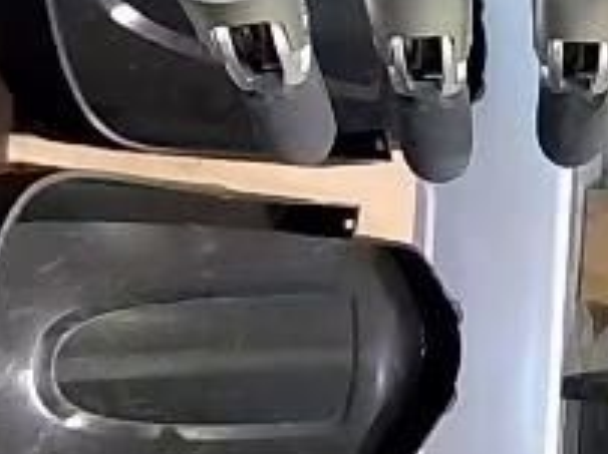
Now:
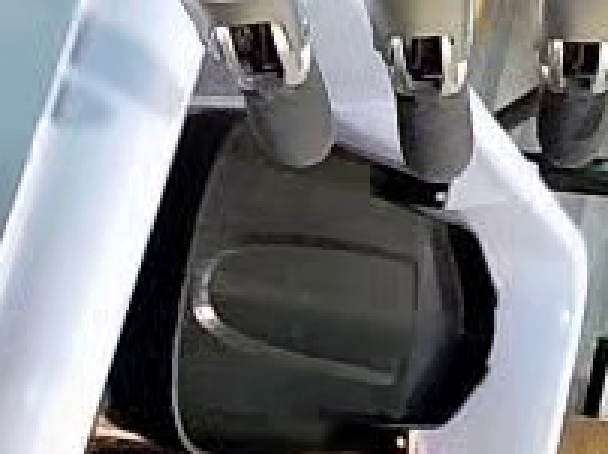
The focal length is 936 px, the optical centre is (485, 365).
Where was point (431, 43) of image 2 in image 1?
on the gripper
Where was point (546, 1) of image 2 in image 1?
on the gripper
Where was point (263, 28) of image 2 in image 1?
on the gripper
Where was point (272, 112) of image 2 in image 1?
on the gripper
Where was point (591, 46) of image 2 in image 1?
on the gripper
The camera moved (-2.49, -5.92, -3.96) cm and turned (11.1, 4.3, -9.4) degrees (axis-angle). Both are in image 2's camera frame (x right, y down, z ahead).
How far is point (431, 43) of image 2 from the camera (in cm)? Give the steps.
Same point in image 1: it moves with the camera, so can't triangulate
Estimated depth: about 15.9 cm
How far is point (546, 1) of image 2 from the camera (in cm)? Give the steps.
Same point in image 1: it moves with the camera, so can't triangulate
Estimated depth: about 14.8 cm
